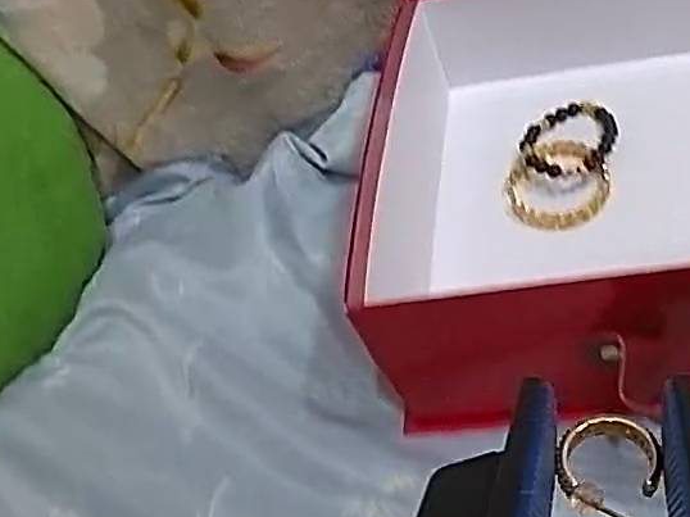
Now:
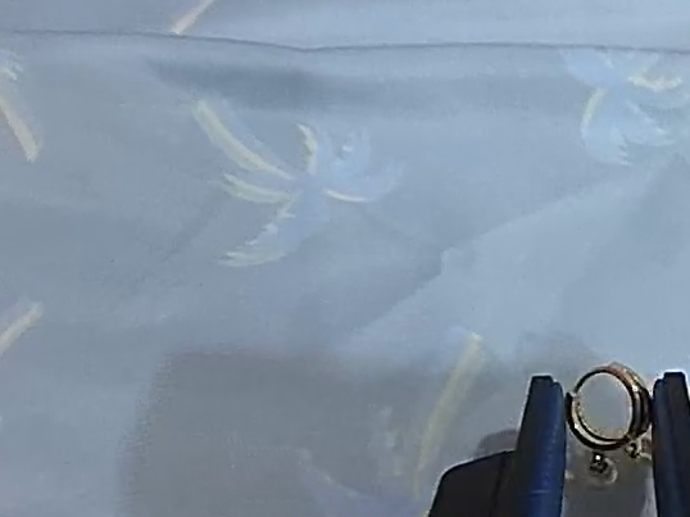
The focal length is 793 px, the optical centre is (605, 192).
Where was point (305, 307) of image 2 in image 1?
out of view
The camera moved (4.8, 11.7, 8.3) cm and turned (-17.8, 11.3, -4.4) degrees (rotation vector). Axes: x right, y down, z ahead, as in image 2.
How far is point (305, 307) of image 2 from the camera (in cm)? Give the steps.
Match in image 1: out of view, so can't triangulate
Depth by eye ≈ 14.7 cm
